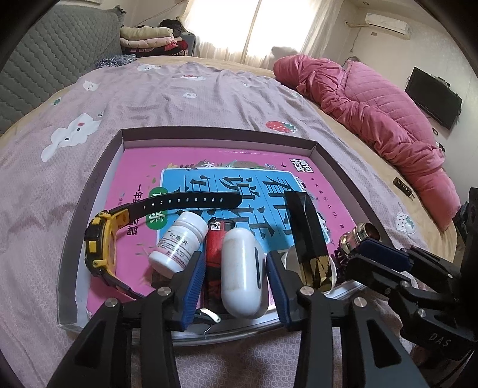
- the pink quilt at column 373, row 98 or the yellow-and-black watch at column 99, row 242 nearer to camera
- the yellow-and-black watch
